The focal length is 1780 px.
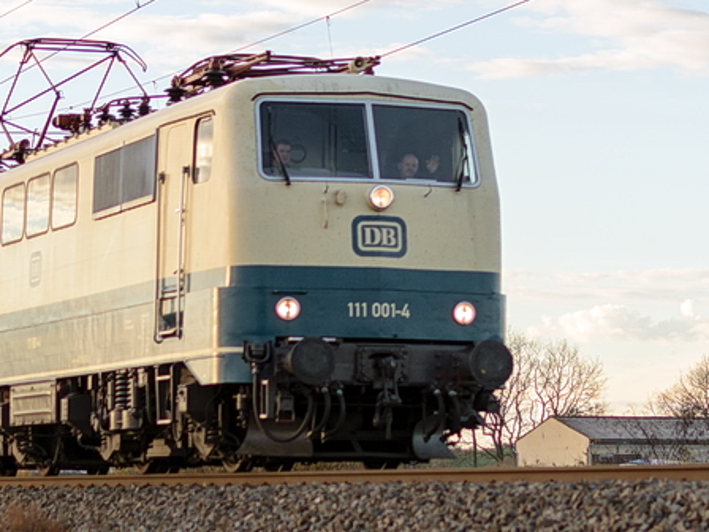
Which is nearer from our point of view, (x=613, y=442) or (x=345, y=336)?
(x=345, y=336)

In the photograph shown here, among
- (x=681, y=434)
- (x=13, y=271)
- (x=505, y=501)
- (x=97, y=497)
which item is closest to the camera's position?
(x=505, y=501)

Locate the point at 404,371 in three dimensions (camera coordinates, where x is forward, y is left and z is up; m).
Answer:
(15.71, -0.43, -0.92)

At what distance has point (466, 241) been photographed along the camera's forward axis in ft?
53.6

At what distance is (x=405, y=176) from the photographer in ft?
53.2

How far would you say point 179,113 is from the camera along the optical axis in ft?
53.9

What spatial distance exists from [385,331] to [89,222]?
382 cm

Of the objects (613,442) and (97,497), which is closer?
(97,497)

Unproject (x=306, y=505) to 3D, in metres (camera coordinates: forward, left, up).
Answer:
(13.17, 0.36, -1.77)

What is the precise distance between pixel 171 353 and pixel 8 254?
457 centimetres

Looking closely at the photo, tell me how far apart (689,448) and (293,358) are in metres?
60.8

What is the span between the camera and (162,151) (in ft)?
54.5

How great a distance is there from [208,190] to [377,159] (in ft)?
5.21

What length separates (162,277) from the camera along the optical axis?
16344 millimetres

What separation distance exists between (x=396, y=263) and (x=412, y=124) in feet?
4.53

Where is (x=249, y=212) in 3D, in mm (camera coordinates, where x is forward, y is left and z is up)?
(15400, 910, 458)

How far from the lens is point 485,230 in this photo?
1653cm

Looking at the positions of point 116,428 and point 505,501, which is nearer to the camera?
point 505,501

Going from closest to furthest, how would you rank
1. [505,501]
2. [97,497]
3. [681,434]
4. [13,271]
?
[505,501]
[97,497]
[13,271]
[681,434]

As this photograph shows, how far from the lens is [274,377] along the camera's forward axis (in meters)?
15.2

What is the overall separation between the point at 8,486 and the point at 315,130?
5136 mm

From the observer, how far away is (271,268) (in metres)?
15.4

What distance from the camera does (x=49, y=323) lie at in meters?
18.6
